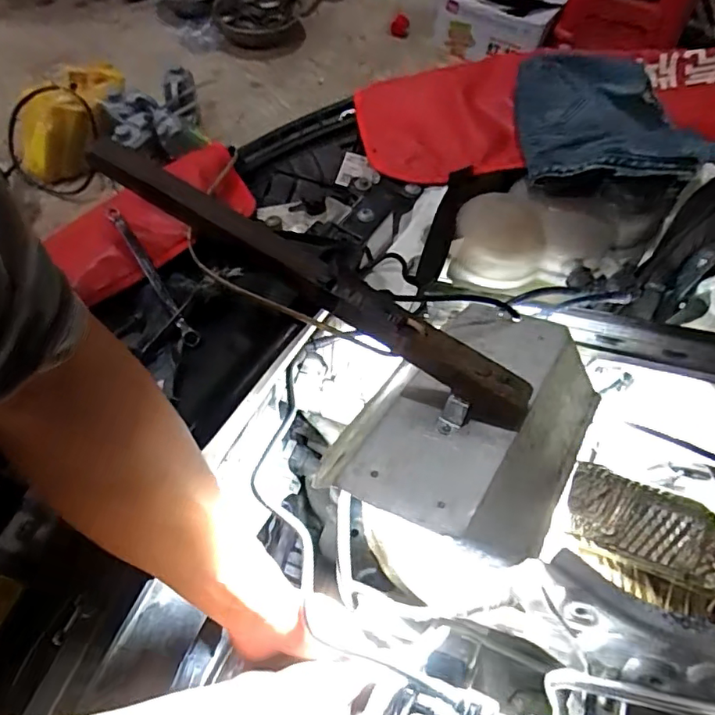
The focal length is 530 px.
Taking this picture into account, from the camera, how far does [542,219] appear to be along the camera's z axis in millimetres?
561

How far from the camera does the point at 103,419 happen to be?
273mm

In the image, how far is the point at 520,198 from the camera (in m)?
0.580

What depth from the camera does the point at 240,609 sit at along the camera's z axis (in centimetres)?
35.5

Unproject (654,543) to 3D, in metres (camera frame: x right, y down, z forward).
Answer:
(0.183, 0.117, 0.342)

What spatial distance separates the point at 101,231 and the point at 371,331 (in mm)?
297

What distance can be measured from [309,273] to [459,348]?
129 mm

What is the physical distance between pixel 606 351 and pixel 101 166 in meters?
0.494

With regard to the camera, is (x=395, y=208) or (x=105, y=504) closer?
(x=105, y=504)

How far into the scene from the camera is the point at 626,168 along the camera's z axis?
560mm

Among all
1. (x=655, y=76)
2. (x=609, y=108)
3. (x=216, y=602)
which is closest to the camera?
(x=216, y=602)

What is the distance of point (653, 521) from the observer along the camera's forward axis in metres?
0.351

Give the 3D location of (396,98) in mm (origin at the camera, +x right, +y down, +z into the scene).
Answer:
(44, -310, 661)

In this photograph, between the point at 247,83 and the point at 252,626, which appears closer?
the point at 252,626

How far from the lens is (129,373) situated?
285 mm

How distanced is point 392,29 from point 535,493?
245.9 centimetres

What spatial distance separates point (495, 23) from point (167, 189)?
2.099m

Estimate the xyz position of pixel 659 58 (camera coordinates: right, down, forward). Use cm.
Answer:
(35.6, -35.4, 68.6)

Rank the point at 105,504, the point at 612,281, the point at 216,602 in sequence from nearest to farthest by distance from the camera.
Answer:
1. the point at 105,504
2. the point at 216,602
3. the point at 612,281

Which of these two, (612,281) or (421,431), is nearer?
(421,431)

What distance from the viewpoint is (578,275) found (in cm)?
54.2

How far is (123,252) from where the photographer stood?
19.84 inches

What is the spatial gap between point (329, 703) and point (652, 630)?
0.703 ft
